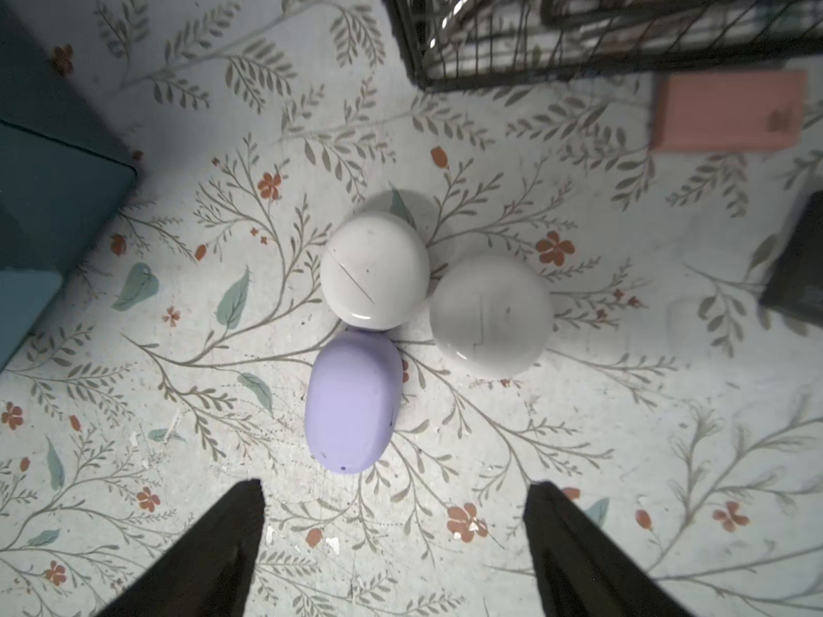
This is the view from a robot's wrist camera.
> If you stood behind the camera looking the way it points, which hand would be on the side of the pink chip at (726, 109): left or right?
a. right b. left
a. right
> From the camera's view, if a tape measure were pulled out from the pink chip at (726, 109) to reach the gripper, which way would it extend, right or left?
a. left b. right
a. left
